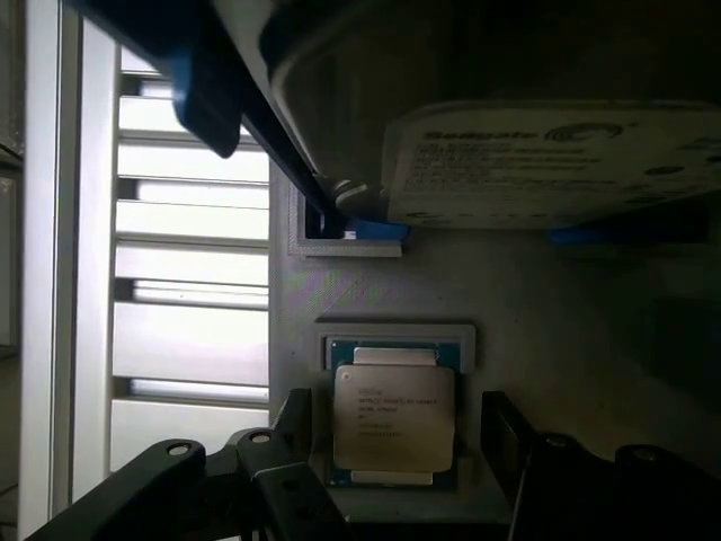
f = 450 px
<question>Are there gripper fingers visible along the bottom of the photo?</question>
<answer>Yes, dark gripper fingers are visible at the bottom.</answer>
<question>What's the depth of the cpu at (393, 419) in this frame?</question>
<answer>15.4 centimetres from the camera.</answer>
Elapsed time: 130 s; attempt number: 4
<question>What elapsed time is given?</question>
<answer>130 s</answer>
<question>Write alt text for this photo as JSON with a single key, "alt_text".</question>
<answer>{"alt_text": "A robot gripper's view of a processor chip on a grey surface, with a labelled drive above it and bright white slats to the left."}</answer>
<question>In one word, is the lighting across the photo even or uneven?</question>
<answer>Uneven</answer>
